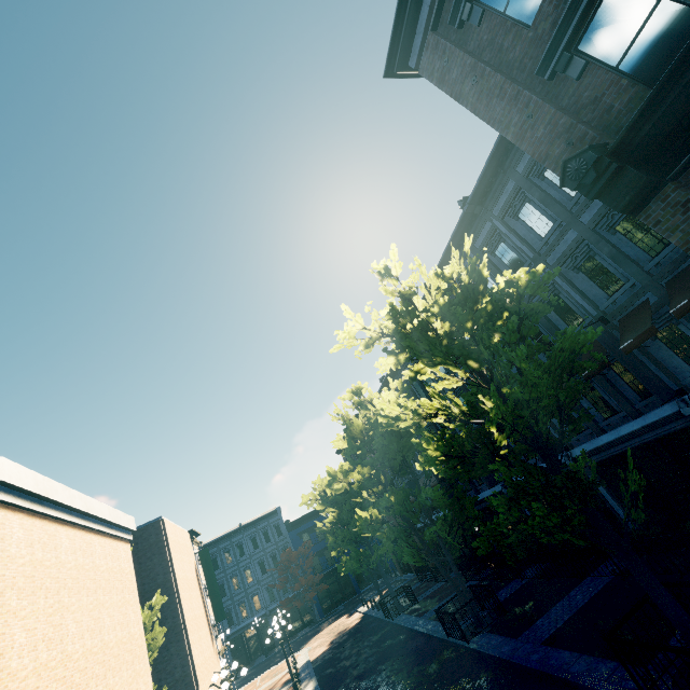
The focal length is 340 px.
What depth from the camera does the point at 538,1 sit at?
6867 mm

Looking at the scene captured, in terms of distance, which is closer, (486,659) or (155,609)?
(486,659)

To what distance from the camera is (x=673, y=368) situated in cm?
1018

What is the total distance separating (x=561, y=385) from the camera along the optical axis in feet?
27.6

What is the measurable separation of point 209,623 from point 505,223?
104ft

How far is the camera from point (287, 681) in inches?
882

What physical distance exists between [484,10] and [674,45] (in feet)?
13.6

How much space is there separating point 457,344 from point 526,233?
26.0 ft

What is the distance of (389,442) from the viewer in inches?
609

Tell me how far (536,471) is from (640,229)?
7927 mm

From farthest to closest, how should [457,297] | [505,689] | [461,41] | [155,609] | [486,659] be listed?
[155,609]
[486,659]
[505,689]
[461,41]
[457,297]

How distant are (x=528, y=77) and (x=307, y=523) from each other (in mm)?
49669

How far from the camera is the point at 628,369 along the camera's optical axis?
10.2 metres

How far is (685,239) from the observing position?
19.0ft

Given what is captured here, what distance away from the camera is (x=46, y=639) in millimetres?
8453

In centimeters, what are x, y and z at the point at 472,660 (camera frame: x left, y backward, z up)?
(-443, -1196, -1093)

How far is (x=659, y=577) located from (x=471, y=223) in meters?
13.5

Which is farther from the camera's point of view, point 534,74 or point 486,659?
point 486,659

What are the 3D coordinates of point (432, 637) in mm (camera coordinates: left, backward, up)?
(-4039, -15859, -13456)

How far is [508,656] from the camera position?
10609mm

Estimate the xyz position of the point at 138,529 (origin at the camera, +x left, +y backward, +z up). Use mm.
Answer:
(12941, -21625, -11590)

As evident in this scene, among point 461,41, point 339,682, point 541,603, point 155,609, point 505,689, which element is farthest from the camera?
point 155,609

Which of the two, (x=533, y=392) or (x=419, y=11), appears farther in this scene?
(x=419, y=11)
